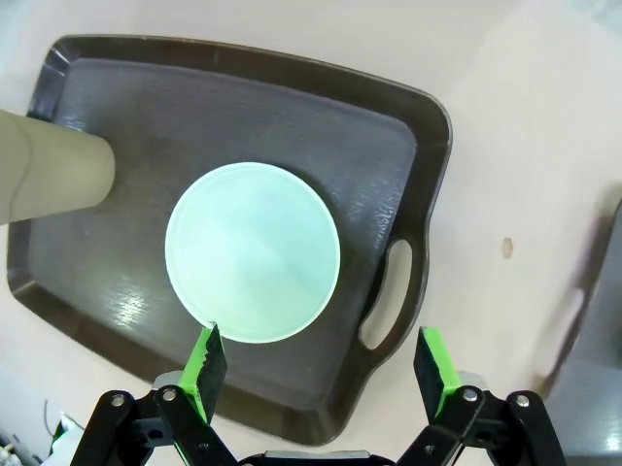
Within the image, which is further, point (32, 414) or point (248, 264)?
point (32, 414)

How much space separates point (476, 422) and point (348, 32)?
0.879 ft

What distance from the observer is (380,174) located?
0.825ft

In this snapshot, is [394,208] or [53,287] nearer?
[394,208]

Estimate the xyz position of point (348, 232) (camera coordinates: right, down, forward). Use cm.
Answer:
(2.4, -0.6, 25.9)

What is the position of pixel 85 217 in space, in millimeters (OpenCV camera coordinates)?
(-220, -21, 287)

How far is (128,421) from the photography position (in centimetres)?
9.1

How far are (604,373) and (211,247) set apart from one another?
0.37m

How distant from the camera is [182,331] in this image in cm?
28.8

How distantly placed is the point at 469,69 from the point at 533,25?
84 millimetres

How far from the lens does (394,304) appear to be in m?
0.27

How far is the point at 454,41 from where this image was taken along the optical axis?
23.3 cm

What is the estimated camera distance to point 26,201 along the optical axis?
6.95 inches

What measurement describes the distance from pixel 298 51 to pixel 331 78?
0.04 m

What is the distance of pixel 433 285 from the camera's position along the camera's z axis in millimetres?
260

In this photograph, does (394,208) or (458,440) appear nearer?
(458,440)

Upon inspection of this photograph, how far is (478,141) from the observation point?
242 mm
